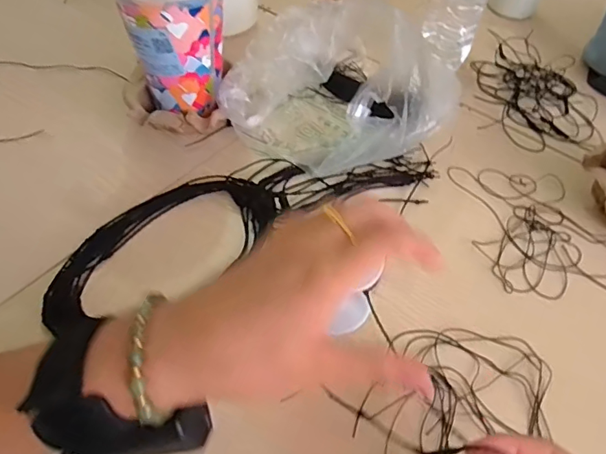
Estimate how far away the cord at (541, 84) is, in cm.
58.8
